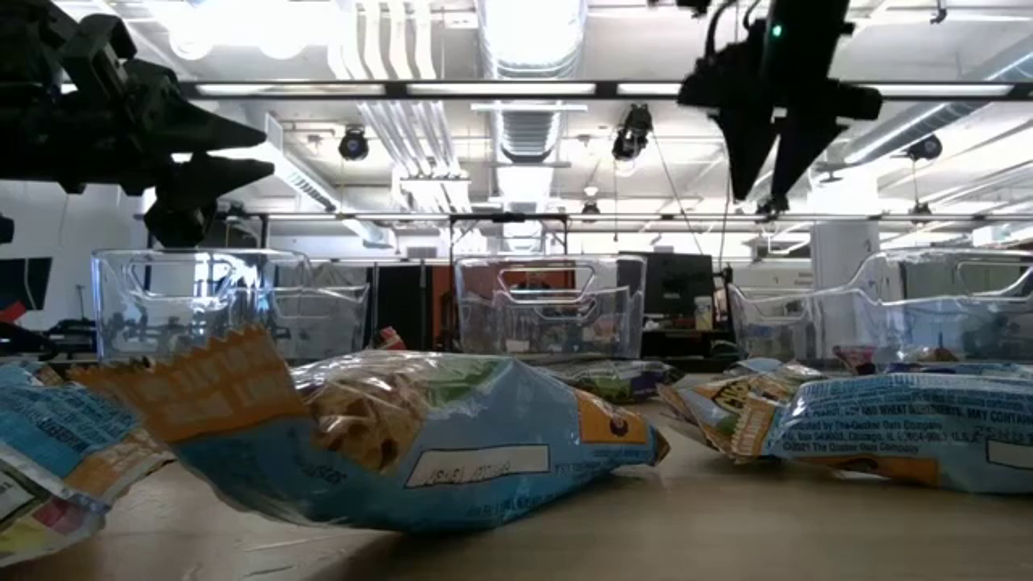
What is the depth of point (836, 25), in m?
0.396
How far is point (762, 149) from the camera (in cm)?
42.0
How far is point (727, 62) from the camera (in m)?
0.450
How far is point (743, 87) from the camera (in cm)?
37.7
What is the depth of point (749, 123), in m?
0.404
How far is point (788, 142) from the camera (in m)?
0.469
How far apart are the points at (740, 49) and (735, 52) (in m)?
0.004
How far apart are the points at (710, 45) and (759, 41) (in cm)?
3.8
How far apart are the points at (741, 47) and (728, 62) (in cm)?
1.4
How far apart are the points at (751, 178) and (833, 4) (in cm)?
13.4
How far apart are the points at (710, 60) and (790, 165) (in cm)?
11.6
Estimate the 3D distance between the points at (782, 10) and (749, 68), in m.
0.046
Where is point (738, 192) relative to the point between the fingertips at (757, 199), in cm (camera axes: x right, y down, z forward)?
-2.4, -0.3, -1.5
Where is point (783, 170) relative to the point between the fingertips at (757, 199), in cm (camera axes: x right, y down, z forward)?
2.3, -2.6, 0.0
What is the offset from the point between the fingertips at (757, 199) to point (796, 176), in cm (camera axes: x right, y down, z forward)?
3.0, -1.8, -1.0
